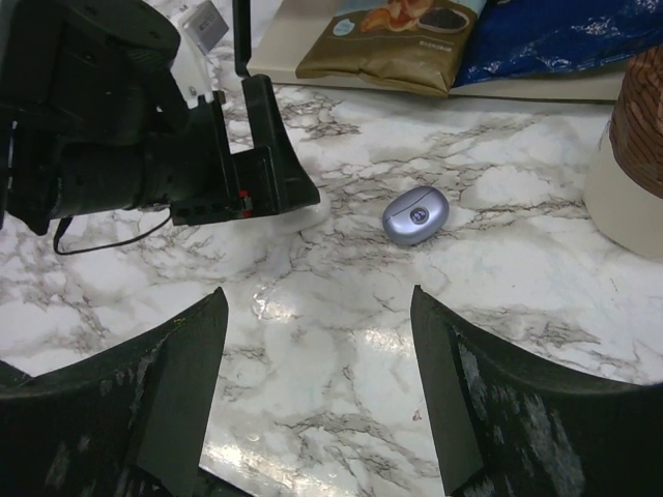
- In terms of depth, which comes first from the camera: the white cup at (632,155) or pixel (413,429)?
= white cup at (632,155)
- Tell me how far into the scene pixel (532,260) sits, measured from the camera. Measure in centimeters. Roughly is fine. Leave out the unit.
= 35
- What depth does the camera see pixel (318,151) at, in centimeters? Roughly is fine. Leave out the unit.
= 47
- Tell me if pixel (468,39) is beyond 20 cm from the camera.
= Yes
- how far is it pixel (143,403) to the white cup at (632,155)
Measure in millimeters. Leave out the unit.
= 303
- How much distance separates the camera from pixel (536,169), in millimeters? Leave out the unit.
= 382
